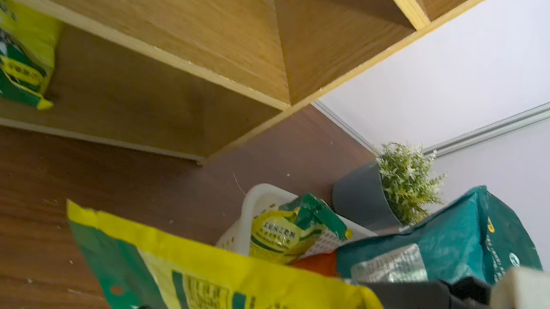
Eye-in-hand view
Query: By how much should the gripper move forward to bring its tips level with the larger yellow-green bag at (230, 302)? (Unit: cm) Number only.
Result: 3.1
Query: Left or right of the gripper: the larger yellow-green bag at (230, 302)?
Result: left
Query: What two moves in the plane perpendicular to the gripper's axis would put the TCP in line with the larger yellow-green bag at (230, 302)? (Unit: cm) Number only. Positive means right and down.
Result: [-3.6, 4.3]
